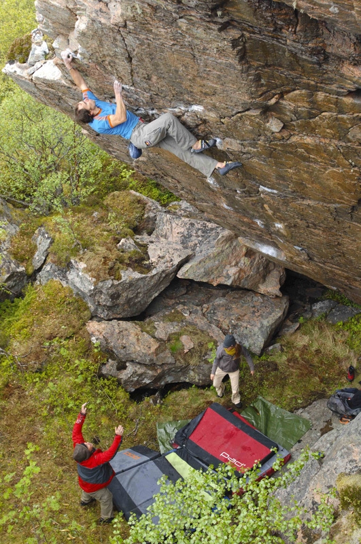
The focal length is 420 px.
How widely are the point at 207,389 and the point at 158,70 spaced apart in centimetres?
812

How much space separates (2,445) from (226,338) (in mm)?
5635

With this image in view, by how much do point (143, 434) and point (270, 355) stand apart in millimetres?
4322

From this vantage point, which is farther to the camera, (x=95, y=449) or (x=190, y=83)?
(x=95, y=449)

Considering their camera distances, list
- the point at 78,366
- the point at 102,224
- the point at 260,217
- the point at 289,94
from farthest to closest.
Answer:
1. the point at 102,224
2. the point at 78,366
3. the point at 260,217
4. the point at 289,94

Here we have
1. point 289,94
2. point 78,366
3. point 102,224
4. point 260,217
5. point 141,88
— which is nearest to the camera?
point 289,94

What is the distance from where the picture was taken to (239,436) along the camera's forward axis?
929cm

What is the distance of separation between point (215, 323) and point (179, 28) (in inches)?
341

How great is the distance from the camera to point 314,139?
18.9ft

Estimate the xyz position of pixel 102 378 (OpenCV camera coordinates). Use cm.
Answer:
(-201, 273, 1080)

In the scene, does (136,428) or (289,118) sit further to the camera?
(136,428)

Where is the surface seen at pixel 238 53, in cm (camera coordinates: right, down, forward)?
(69, -262, 505)

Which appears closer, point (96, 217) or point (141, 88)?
point (141, 88)

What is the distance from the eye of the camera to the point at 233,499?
5855 mm

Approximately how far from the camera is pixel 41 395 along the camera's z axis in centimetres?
1040

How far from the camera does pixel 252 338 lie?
12.1 metres

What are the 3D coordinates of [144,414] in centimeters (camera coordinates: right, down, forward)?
(-90, 354, 1048)

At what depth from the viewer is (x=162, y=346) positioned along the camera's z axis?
1138 centimetres

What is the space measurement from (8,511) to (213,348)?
6.06 m

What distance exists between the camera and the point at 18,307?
12.1 meters

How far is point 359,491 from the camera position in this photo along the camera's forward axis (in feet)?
18.8

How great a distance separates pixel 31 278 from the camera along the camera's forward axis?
12.7 metres

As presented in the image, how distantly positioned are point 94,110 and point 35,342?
6492 millimetres
